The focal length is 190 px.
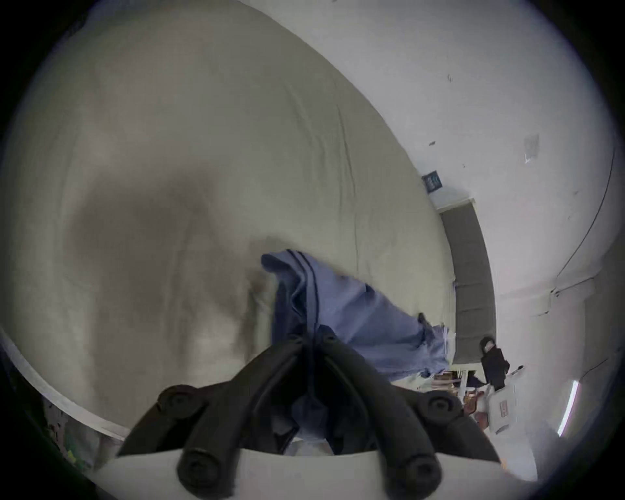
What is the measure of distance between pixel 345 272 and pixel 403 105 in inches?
41.04

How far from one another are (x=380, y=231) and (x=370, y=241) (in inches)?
1.98

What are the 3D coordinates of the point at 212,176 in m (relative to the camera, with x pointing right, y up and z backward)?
(-0.090, 0.067, -0.141)

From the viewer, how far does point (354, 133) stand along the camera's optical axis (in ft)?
1.24

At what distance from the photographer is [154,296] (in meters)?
0.10

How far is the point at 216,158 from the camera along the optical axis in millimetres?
145

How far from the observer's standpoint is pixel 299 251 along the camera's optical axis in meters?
0.18

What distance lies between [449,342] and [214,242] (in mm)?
1132

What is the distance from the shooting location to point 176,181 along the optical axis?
0.12m

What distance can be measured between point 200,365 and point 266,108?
11.65 inches

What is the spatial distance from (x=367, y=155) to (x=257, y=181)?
1.050ft

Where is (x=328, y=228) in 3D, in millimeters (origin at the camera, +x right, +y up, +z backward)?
(20, 28, -229)

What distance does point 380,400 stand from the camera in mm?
47

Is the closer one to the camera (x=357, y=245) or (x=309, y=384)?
(x=309, y=384)

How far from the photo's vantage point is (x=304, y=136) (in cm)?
23.7

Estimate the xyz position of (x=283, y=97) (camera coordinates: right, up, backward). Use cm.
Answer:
(-4.7, 24.6, -22.7)

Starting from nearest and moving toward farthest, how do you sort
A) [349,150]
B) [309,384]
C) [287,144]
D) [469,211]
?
[309,384], [287,144], [349,150], [469,211]

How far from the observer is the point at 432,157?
94.0 cm

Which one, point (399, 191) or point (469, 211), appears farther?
point (469, 211)

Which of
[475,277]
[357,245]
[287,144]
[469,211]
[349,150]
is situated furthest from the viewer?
[469,211]

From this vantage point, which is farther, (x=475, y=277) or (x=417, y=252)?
(x=475, y=277)

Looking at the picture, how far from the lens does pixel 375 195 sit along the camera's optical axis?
1.152 ft

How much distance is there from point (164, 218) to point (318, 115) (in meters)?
0.31
